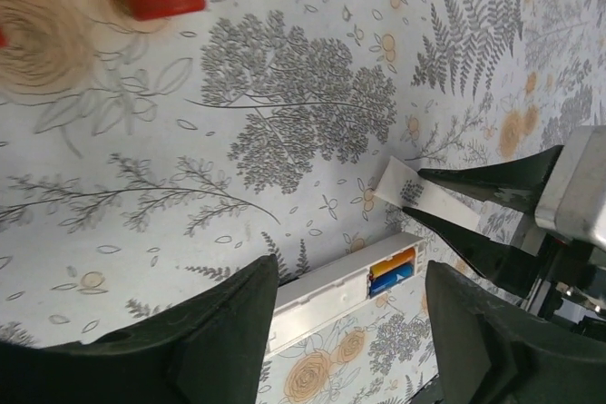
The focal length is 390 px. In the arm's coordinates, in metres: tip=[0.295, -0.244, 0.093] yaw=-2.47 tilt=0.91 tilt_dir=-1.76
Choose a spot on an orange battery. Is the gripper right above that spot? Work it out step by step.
Orange battery: pixel (406, 256)
Where the gripper would land: (245, 220)
Error right in the image: about 0.109 m
Error up in the image: about -0.047 m
Image right, in the arm's axes = (cos(yaw), sin(yaw)) = (cos(-2.47), sin(-2.47)) = (-0.783, -0.622)
Image up, in the arm's axes = (-sin(yaw), cos(yaw)) = (0.622, -0.783)
Move = error right * image right + error up * image up = 0.109 * (-0.783, -0.622) + (-0.047) * (0.622, -0.783) = (-0.115, -0.031) m
New position = tip + move = (0.295, -0.244) + (-0.115, -0.031) = (0.180, -0.275) m
Length of the move = sqrt((-0.115)^2 + (-0.031)^2) = 0.119 m
Lined up (within 0.02 m)? 0.119 >= 0.02, so no
